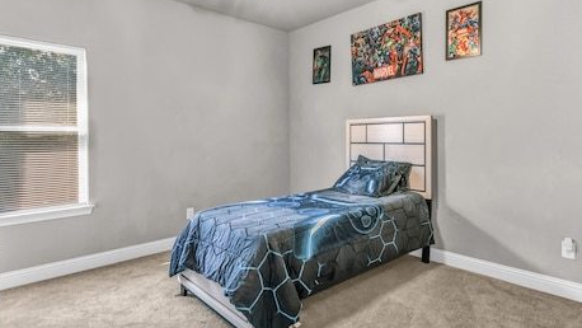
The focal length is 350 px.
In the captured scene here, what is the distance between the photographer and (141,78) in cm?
357

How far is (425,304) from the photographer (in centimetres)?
243

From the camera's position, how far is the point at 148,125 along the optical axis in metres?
3.63

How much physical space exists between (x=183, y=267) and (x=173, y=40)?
2440 mm

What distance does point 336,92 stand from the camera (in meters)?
4.13

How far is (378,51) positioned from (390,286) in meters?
2.37

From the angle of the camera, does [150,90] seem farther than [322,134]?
No

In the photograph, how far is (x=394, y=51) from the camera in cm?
346

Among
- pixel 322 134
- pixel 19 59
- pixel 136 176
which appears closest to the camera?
pixel 19 59

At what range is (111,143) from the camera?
11.2 ft

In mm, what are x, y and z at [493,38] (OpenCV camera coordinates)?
(1709, -1053, 2739)

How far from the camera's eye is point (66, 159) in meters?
3.28

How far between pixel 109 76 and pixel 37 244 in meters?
1.58

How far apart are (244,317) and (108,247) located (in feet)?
6.89

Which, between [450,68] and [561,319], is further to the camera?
[450,68]

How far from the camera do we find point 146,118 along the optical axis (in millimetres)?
3622

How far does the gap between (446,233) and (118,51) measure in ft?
11.7

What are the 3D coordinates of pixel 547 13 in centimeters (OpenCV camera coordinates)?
(195, -114, 243)

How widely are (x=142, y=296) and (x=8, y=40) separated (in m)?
2.33

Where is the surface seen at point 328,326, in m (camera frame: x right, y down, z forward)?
(0.25, 1.02, 2.20)

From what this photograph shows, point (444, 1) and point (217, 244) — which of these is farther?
point (444, 1)

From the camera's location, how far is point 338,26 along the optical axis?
159 inches

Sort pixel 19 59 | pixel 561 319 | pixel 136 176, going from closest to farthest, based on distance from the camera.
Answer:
pixel 561 319, pixel 19 59, pixel 136 176
